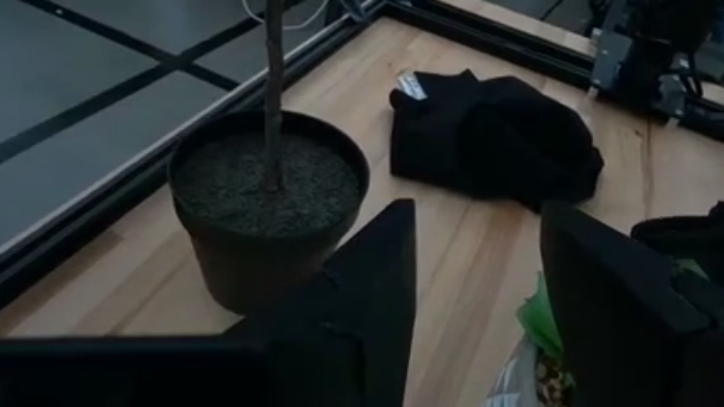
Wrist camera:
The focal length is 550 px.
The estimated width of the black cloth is 121 mm.
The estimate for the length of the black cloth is 211 mm.
